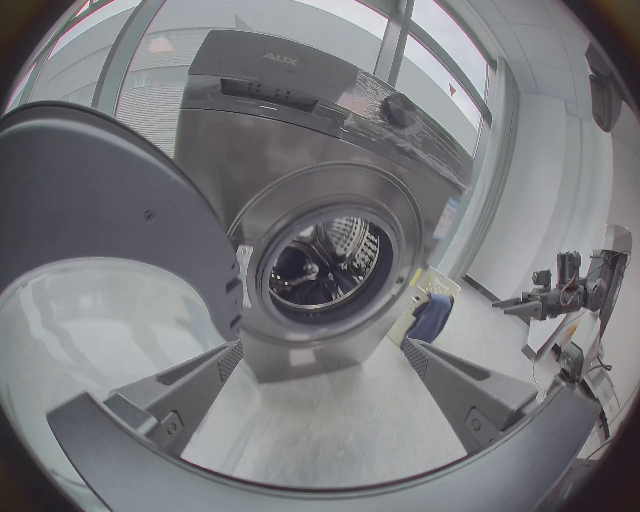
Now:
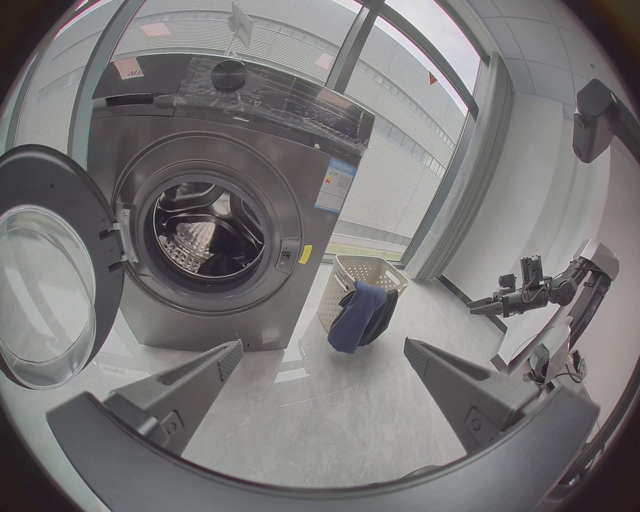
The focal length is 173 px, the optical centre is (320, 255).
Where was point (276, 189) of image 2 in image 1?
[411, 223]
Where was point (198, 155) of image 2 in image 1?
[359, 189]
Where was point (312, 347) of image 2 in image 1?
[385, 357]
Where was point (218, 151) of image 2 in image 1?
[377, 186]
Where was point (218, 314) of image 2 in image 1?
[326, 342]
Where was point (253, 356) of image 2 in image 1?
[337, 374]
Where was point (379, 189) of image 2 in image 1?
hidden
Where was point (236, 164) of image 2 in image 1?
[389, 201]
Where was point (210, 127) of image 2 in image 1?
[378, 161]
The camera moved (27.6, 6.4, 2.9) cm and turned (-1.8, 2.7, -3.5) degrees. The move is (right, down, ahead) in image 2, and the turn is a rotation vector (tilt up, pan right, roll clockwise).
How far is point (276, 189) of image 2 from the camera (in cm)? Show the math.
In image 1: (411, 223)
Lens distortion: too large to triangulate
Depth: about 32.7 cm
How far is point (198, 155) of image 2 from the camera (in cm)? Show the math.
In image 1: (359, 189)
Lens distortion: too large to triangulate
Depth: about 24.4 cm
